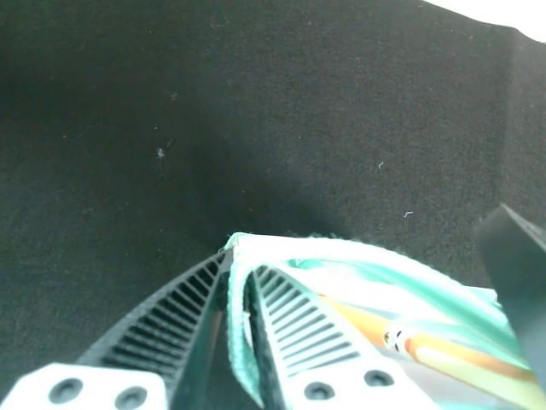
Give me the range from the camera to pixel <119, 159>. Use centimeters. 23.4 centimeters.
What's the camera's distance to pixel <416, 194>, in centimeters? 27.1 centimeters.
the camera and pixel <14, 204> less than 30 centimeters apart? Yes.
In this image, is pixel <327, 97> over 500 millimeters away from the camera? No.
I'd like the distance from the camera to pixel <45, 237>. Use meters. 0.232 meters.
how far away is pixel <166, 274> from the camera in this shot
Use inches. 9.6 inches.
